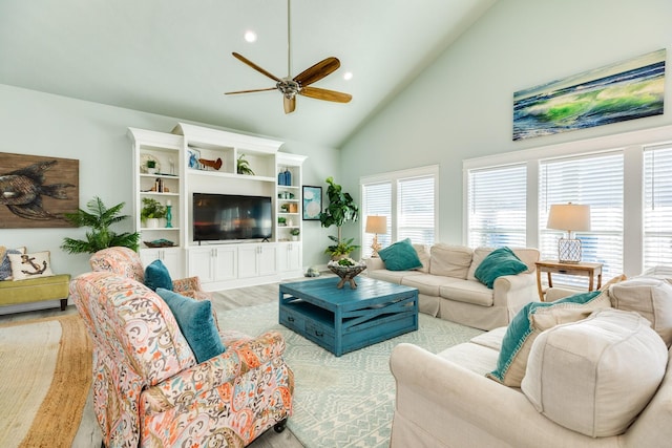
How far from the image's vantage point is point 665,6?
326 cm

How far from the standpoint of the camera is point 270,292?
5.12 metres

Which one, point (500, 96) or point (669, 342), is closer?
point (669, 342)

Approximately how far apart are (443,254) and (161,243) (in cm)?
427

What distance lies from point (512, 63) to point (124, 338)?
5316 mm

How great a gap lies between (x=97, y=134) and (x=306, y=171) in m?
3.71

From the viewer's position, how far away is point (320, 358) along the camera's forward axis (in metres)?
2.71

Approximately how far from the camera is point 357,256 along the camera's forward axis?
696 cm

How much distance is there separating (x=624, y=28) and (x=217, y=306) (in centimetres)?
593

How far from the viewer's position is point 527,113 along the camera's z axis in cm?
423

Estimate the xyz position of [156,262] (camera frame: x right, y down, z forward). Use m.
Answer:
(-1.50, 0.32, 2.62)

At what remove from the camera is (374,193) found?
6.65 metres

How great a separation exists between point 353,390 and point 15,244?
4.93 m

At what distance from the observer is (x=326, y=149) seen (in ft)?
23.9

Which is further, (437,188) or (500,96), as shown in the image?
(437,188)

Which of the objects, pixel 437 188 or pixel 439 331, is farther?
pixel 437 188

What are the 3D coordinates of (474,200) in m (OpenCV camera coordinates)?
(2.16, -0.36, 4.90)

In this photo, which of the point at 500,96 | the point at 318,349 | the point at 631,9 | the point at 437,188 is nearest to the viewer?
the point at 318,349

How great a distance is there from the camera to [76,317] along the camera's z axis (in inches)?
152

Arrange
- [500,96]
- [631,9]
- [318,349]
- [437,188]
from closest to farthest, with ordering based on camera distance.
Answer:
[318,349]
[631,9]
[500,96]
[437,188]

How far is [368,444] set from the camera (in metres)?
1.69

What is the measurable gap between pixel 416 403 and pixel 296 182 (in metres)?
5.64

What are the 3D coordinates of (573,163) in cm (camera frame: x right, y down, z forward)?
(297, -76, 390)
